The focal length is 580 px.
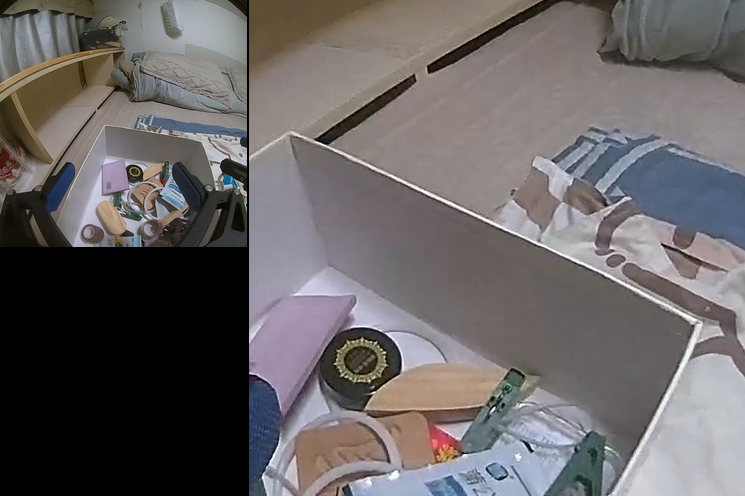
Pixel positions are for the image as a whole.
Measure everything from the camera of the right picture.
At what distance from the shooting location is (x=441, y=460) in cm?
29.1

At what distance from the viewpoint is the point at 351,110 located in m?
0.57

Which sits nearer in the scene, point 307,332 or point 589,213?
point 307,332

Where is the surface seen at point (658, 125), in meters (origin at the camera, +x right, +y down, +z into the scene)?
(0.155, -0.118, 0.535)

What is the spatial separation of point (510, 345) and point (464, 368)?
2.9 centimetres

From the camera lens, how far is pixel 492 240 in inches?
10.82

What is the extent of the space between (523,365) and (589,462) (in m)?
0.07

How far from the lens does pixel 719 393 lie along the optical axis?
31.6cm

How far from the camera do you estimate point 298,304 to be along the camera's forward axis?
1.208 feet

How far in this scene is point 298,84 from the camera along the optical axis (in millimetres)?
627

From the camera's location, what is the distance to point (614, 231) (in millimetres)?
390

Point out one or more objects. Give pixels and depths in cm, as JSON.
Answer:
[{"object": "white cardboard box", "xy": [485, 245], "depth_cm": 28.0}]

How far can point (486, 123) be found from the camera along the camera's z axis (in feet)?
1.82

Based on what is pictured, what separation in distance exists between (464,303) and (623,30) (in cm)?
41.0

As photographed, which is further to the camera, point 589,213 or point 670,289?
point 589,213

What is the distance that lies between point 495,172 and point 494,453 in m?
0.28

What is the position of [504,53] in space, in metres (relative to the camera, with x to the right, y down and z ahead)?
(0.008, -0.233, 0.666)

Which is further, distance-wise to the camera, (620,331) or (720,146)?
(720,146)
